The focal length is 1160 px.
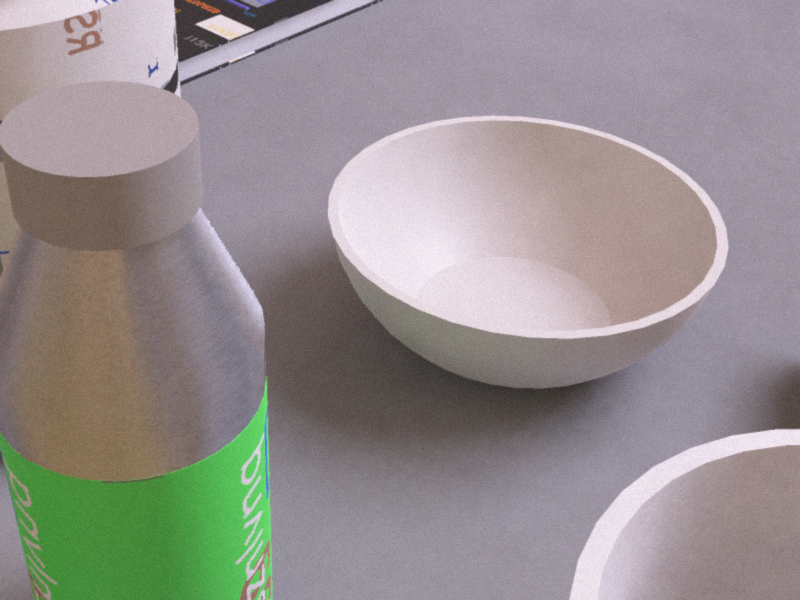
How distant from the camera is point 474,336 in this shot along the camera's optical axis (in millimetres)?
289

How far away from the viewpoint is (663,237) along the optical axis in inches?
13.91

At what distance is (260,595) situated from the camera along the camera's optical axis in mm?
235

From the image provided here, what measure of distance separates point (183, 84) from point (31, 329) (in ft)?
0.99

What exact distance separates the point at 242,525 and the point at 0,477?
4.26 inches

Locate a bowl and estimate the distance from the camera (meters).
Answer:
(525, 247), 0.376 meters

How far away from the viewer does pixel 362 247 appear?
344mm

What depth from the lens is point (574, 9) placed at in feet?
1.80

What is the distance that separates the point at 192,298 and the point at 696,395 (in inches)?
7.55

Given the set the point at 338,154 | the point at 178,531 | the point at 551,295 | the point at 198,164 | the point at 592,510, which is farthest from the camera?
the point at 338,154

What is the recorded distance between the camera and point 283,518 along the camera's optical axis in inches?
11.36

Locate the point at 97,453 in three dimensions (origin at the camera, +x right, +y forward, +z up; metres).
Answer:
(-0.049, 0.187, -0.025)

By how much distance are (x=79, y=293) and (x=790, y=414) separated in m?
0.22

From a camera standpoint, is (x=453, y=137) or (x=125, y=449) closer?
(x=125, y=449)

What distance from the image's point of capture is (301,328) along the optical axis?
0.35 metres

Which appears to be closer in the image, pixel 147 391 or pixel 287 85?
pixel 147 391

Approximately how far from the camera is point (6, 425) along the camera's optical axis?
0.19 meters

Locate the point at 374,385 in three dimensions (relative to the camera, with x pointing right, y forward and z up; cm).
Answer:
(-0.7, 33.0, -2.4)
